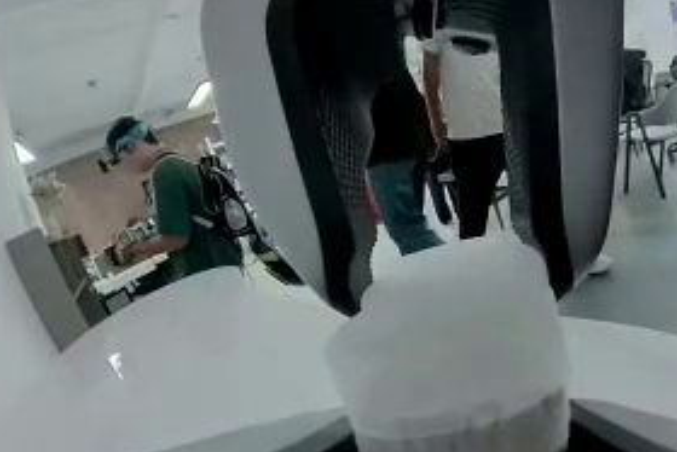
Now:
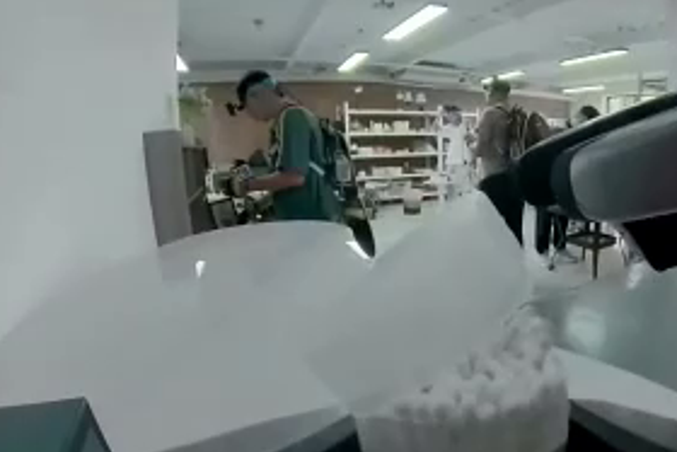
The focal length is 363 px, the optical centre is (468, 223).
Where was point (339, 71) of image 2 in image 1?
[189, 108]
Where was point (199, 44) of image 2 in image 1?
[39, 126]
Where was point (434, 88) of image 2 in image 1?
hidden
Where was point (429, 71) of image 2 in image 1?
hidden
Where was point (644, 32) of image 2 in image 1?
out of view
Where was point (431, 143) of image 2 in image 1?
hidden
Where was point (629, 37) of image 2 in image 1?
out of view
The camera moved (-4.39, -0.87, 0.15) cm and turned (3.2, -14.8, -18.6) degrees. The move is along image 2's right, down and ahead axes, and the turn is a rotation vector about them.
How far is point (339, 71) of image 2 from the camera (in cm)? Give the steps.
Same point in image 1: (189, 108)
Lens distortion: too large to triangulate
Depth ≈ 424.2 cm
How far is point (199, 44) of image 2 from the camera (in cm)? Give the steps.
Same point in image 1: (39, 126)
Lens distortion: too large to triangulate
Depth ≈ 344.0 cm
